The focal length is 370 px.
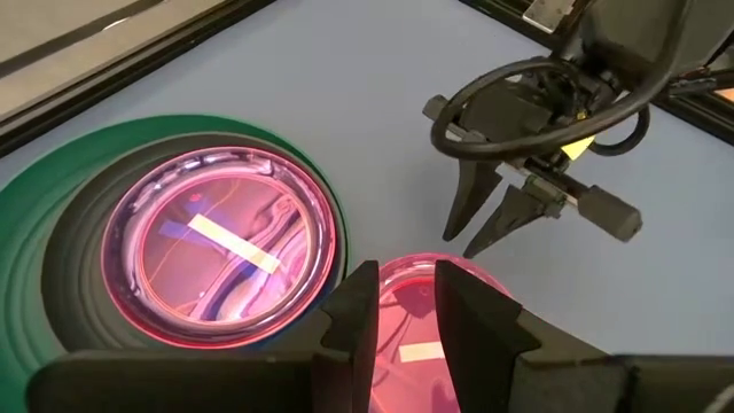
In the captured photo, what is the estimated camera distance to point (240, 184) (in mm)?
291

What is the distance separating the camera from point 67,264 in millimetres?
233

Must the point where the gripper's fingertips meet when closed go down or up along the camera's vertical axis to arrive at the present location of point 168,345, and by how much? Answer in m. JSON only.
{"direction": "down", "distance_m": 0.063}

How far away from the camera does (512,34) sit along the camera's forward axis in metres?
0.545

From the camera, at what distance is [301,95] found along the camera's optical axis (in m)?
0.401

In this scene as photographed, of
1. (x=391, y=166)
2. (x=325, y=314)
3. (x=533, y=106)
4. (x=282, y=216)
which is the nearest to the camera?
(x=325, y=314)

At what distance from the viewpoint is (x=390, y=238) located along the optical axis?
329mm

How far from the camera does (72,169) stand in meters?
0.274

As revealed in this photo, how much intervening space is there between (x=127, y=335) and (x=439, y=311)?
21.0 centimetres

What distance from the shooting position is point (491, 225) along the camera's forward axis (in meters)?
0.285

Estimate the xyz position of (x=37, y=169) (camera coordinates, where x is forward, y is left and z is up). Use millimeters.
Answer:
(260, 235, 29)

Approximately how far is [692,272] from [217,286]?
0.458 meters

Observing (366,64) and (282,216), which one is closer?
(282,216)

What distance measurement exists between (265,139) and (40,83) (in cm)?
21.9

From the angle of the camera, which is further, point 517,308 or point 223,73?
point 223,73

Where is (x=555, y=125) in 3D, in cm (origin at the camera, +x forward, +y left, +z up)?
(21.7, -10.9, 5.0)

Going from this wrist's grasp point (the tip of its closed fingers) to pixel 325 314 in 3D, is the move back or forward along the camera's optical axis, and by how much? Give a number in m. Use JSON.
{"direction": "back", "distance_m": 0.039}

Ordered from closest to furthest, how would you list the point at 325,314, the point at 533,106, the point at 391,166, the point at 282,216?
the point at 325,314 → the point at 533,106 → the point at 282,216 → the point at 391,166

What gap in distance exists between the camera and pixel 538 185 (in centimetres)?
25.9

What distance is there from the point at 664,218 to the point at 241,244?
0.450m

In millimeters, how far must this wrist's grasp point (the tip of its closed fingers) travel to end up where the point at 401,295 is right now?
184

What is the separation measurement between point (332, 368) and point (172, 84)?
16.23 inches

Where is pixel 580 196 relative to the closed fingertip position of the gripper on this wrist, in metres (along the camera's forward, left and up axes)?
(0.128, -0.125, 0.028)

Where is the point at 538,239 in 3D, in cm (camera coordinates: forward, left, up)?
(36.6, -16.6, -2.9)

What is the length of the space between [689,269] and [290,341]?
0.476 m

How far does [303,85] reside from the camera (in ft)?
1.345

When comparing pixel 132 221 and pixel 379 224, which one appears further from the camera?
pixel 379 224
